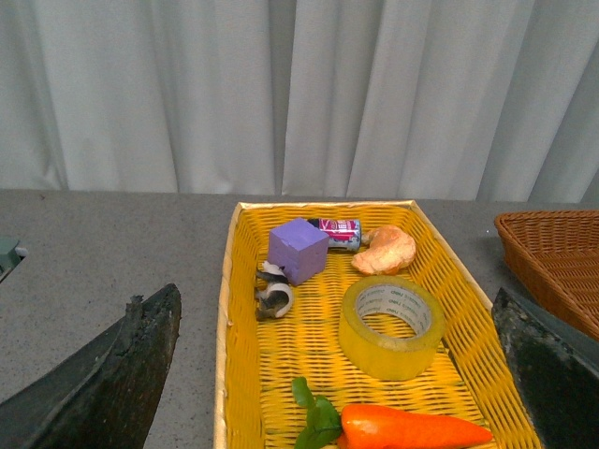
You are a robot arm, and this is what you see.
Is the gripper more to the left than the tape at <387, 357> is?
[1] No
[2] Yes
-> [2]
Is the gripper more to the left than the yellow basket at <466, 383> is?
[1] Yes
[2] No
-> [1]
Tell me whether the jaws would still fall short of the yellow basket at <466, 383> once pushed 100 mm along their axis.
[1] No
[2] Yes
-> [2]
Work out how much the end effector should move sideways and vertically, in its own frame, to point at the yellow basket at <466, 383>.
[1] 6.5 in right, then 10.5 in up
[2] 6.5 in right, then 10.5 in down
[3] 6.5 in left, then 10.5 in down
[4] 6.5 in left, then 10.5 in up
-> [2]
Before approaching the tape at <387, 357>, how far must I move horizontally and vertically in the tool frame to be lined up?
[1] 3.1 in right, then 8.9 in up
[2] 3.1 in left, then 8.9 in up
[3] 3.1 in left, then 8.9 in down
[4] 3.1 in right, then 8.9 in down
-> [4]
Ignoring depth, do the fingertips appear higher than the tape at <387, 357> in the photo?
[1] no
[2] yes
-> [2]
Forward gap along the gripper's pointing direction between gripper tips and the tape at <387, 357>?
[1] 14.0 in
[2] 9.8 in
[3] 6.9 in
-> [3]
